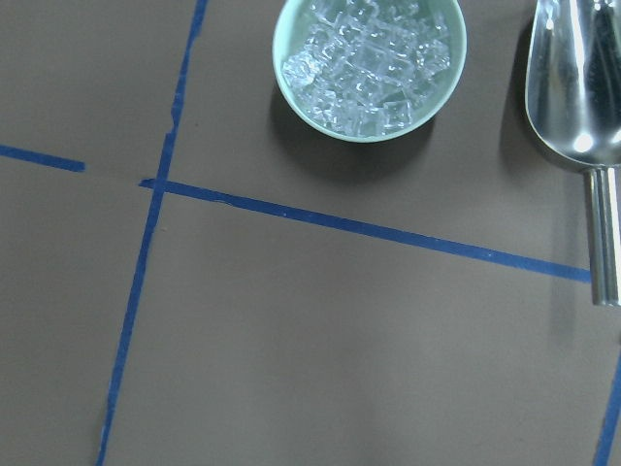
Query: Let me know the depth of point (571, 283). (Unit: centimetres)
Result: 35.5 centimetres
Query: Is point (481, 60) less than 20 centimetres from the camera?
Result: no
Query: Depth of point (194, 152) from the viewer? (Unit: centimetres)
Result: 38.8 centimetres
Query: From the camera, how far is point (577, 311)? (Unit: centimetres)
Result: 35.4 centimetres
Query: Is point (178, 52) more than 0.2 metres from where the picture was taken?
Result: yes
